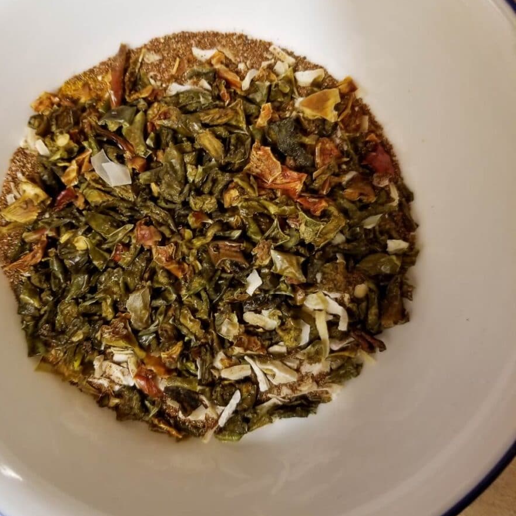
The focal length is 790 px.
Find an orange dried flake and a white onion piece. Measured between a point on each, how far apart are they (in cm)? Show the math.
Orange dried flake: at (321, 104), depth: about 19.3 cm
White onion piece: at (322, 331), depth: about 18.9 cm
Offset across the image: about 5.5 cm
Depth offset = 19.3 - 18.9 = 0.4 cm
Distance = sqrt(offset across the image^2 + depth offset^2) = sqrt(5.5^2 + 0.4^2) = 5.5 cm
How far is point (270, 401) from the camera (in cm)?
19.1
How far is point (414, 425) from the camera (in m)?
0.17
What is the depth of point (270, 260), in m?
0.19
